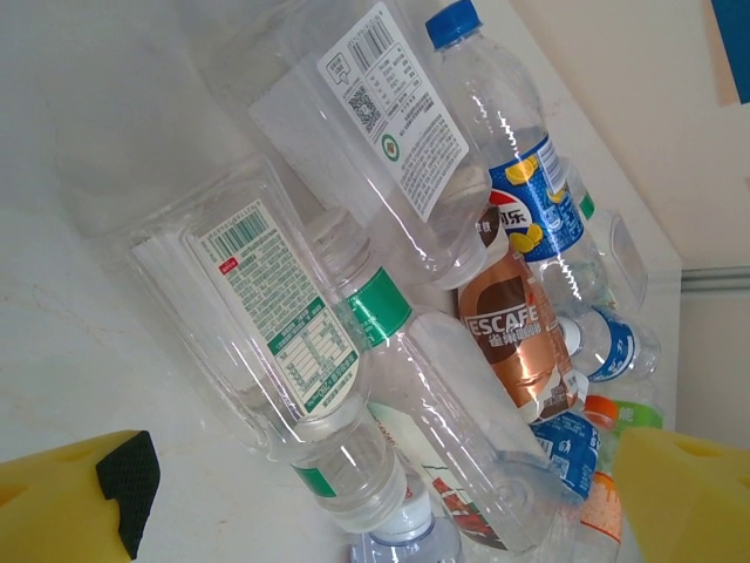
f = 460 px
If the white-labelled bottle near (611, 346) started tipping sideways toward the blue-capped bottle near (490, 88), which side of the white-labelled bottle near (611, 346), left or right as the camera sees it, would need a brace? -> Left
If a box is put right beside the white-labelled bottle near (611, 346) on its left-hand side in the picture, is it horizontally closer to the blue-capped bottle near (490, 88) than the white-labelled bottle near (611, 346) is? -> Yes
If detections are sorted by top-left-origin y in descending order, which comes first, the white-labelled bottle near (611, 346) or the blue-capped bottle near (490, 88)? -> The white-labelled bottle
